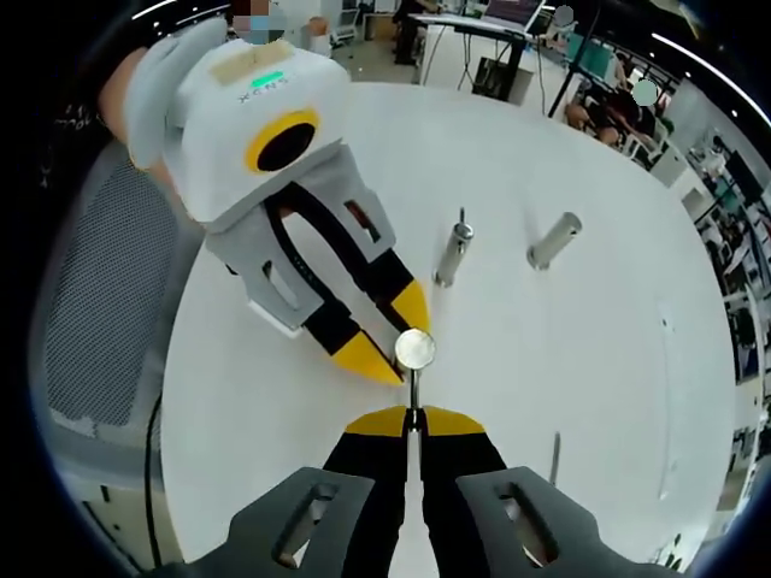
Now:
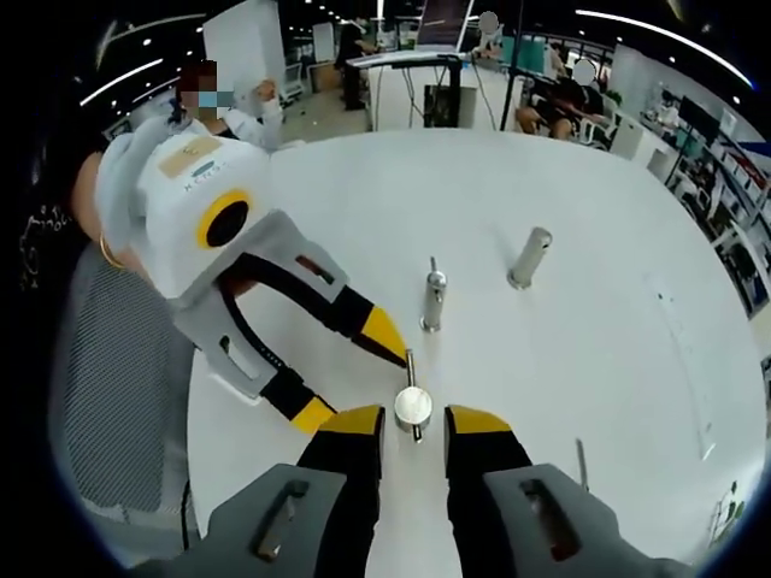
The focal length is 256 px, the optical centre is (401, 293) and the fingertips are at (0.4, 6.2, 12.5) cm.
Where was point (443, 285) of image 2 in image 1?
[469, 238]
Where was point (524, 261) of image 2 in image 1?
[548, 242]
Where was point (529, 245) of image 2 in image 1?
[557, 228]
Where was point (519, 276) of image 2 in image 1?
[539, 256]
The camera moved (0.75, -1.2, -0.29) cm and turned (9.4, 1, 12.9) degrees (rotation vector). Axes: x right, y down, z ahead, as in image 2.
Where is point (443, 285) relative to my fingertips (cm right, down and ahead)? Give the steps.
In image 1: (469, 238)
Lens distortion: too large to triangulate
Estimated depth ≈ 16.1 cm
Right of the camera = (x − centre x) × depth ÷ focal length = (443 − 401) × 16.1 ÷ 256 = 2.6 cm
Down from the camera = (y − centre y) × depth ÷ focal length = (285 − 293) × 16.1 ÷ 256 = -0.5 cm
From the fingertips = (right, down, depth) − fingertips = (2.6, -0.5, 16.1) − (0.4, 6.2, 12.5) = (2.2, -6.7, 3.6) cm
Between the fingers? no
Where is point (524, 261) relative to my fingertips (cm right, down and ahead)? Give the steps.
In image 1: (548, 242)
Lens distortion: too large to triangulate
Estimated depth ≈ 21.1 cm
Right of the camera ≈ 11.1 cm
Down from the camera ≈ -2.9 cm
From the fingertips = (right, down, depth) − fingertips = (11.1, -2.9, 21.1) − (0.4, 6.2, 12.5) = (10.7, -9.1, 8.6) cm
Between the fingers? no
